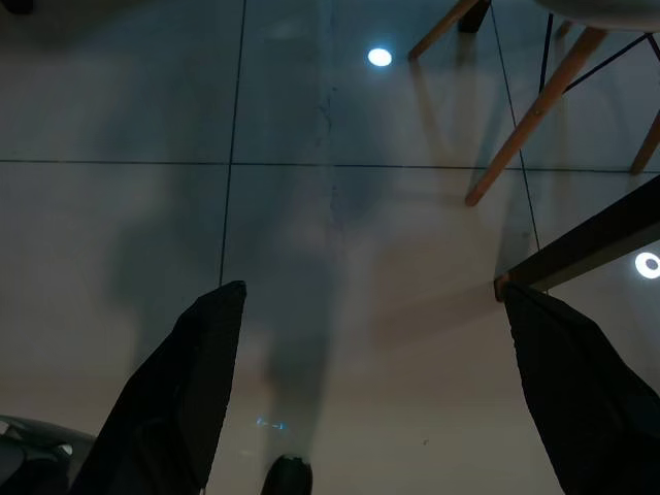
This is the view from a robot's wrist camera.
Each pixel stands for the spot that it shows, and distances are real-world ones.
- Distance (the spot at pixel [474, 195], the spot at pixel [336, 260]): 287 millimetres
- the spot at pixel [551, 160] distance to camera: 847 millimetres
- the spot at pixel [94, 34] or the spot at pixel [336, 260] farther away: the spot at pixel [94, 34]
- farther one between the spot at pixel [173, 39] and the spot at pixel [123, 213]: the spot at pixel [173, 39]
